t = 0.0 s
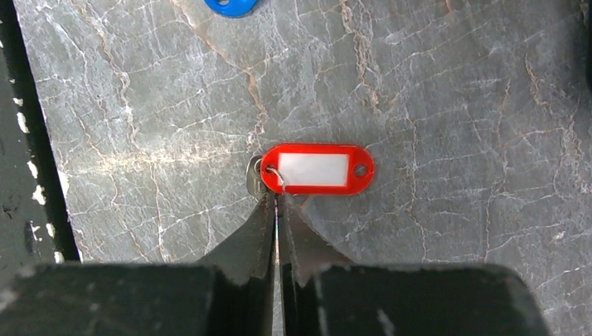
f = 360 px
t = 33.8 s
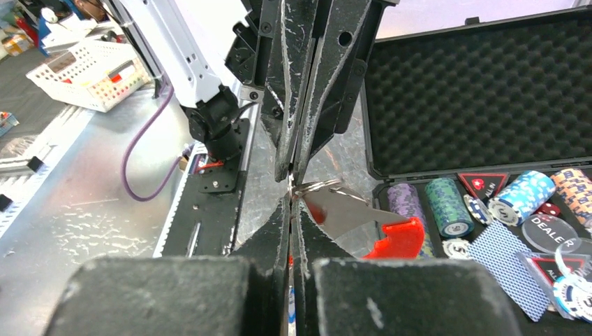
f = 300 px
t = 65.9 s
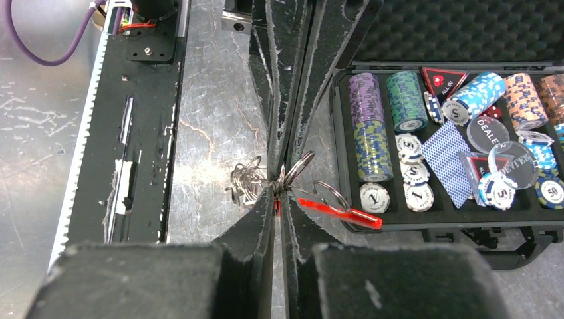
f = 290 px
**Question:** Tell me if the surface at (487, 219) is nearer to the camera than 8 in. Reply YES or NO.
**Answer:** NO

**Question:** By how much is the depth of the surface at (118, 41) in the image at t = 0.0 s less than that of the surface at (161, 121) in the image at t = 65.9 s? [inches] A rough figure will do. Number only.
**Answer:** 10

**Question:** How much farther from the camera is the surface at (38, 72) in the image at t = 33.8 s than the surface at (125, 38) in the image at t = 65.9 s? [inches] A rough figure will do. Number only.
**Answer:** 17

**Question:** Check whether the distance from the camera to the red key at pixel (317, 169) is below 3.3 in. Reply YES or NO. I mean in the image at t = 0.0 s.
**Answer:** NO

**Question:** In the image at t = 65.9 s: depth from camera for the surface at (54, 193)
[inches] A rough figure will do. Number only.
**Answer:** 14

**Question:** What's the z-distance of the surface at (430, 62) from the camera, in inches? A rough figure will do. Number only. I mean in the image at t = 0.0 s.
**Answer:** 6

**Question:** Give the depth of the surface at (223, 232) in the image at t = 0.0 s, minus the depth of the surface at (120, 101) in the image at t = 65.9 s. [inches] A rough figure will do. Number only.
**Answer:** -10

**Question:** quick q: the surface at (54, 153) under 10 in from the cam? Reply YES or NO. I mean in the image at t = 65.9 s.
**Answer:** NO

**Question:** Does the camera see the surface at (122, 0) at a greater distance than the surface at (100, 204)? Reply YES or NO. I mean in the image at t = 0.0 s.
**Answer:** NO

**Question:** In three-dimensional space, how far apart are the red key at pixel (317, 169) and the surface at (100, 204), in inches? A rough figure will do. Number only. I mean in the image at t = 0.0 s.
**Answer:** 4

